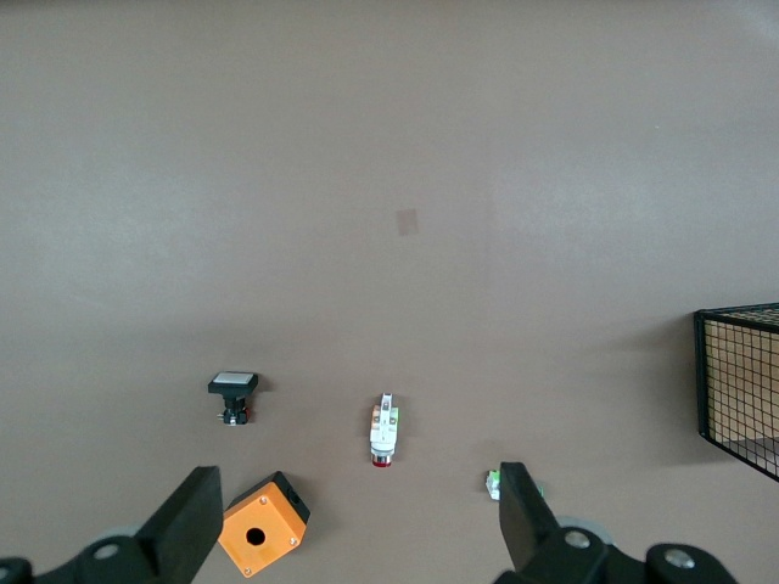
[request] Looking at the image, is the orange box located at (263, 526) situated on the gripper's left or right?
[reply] Left for the orange box located at (263, 526).
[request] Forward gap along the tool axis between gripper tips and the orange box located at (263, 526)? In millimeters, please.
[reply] About 341 millimeters, forward only.
